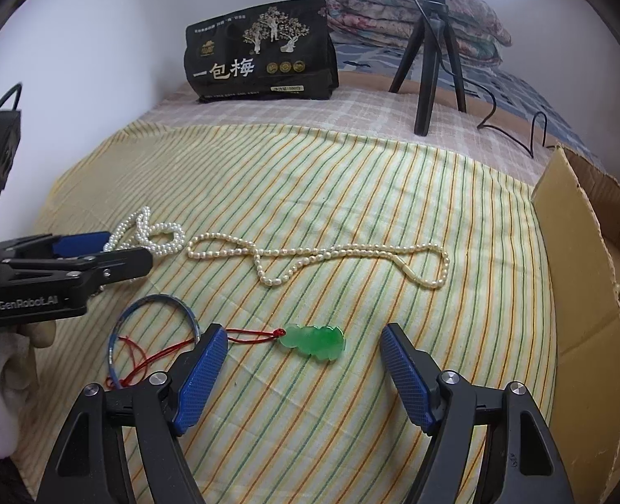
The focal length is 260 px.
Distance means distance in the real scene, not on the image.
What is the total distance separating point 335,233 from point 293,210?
0.112 feet

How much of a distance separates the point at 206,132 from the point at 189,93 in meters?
0.258

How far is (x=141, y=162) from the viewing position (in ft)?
0.773

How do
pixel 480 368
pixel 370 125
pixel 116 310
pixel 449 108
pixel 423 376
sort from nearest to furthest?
pixel 423 376, pixel 480 368, pixel 116 310, pixel 370 125, pixel 449 108

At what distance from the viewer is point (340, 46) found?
0.686 metres

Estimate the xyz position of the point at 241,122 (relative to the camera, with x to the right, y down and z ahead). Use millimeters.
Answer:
(-80, -155, 267)

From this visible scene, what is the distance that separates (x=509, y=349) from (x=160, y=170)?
0.319 meters

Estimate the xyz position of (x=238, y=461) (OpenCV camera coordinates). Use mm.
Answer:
(-32, 95, 83)

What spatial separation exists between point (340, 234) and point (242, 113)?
235 millimetres

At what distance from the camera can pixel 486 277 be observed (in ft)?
0.420

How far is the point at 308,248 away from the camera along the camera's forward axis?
15.0 centimetres

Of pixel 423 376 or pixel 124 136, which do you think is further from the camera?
pixel 124 136

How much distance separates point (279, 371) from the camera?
0.358 feet

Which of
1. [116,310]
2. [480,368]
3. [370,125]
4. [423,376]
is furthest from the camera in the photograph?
[370,125]

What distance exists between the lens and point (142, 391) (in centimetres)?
5.9

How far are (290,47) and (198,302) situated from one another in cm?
32.5

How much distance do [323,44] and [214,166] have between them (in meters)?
0.216

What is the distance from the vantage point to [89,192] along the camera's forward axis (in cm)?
22.1

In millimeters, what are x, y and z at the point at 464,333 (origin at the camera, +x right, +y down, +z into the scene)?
(81, 42, 110)

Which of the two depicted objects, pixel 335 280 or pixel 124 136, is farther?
pixel 124 136

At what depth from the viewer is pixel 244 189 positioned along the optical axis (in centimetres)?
18.8

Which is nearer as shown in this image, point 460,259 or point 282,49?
point 460,259

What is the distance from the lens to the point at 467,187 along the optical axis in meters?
0.173
